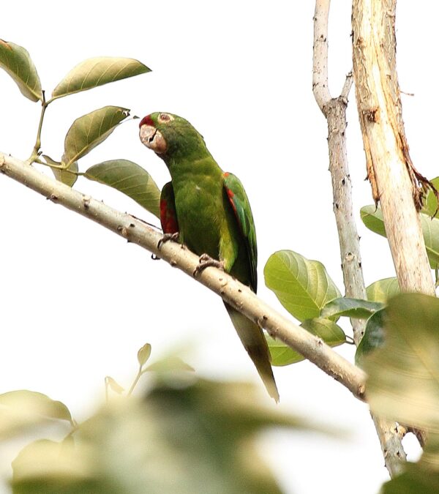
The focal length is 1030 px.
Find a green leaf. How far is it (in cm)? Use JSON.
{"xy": [98, 74], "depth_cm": 76.9}
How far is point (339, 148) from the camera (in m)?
0.881
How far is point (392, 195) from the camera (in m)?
0.763
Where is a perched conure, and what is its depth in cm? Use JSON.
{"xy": [208, 218], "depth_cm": 106.9}
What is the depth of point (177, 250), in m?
0.788
